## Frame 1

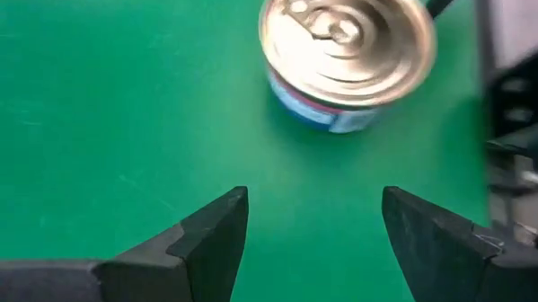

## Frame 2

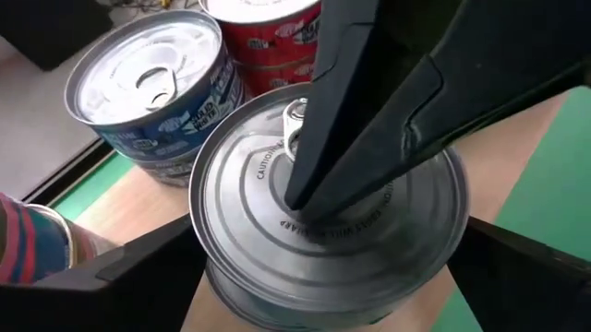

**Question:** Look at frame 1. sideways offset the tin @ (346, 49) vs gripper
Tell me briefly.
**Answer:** Something like 0.7 in right.

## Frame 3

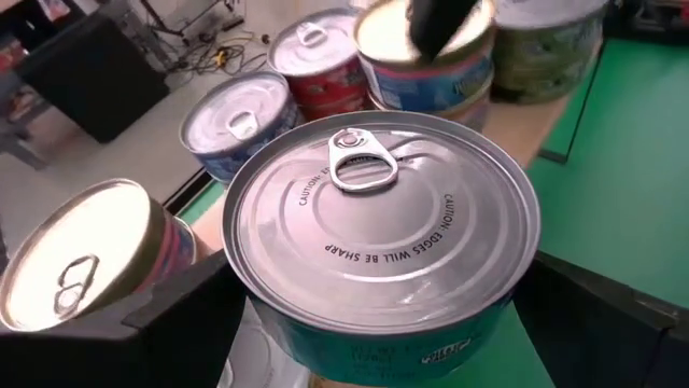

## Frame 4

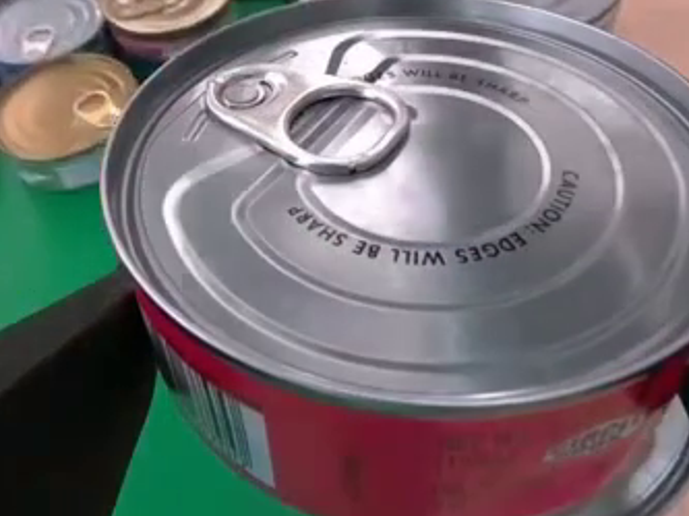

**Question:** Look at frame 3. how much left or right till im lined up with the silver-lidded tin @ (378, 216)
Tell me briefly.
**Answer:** Close to 0.1 in left.

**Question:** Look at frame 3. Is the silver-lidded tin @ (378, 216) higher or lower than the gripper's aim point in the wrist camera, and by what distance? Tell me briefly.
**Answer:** 0.8 in up relative to the gripper axis.

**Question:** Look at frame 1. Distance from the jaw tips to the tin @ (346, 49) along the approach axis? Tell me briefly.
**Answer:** Roughly 1.9 in.

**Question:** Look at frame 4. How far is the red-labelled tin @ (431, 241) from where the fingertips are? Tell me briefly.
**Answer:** roughly 1.2 in

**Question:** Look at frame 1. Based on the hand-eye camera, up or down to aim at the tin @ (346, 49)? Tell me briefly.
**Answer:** Go up to aim at the tin @ (346, 49).

